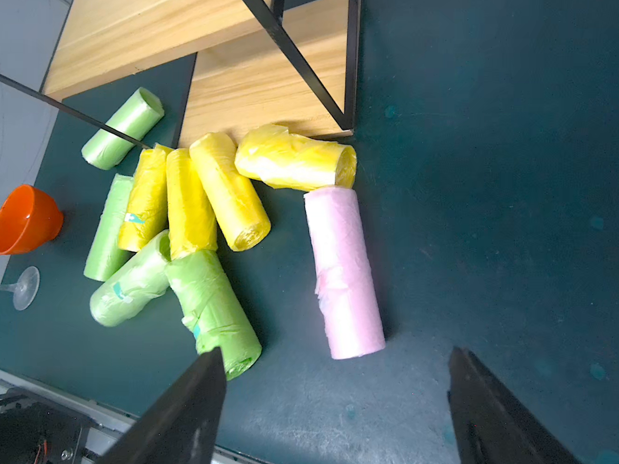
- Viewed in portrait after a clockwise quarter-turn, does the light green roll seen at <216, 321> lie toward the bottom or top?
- top
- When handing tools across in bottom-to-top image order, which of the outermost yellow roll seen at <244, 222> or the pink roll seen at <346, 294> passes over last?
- the outermost yellow roll
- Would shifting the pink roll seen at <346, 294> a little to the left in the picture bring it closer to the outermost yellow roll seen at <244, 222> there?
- yes
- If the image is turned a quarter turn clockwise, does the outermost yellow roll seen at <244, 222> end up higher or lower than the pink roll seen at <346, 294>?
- higher
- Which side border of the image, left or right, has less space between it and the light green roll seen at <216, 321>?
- left
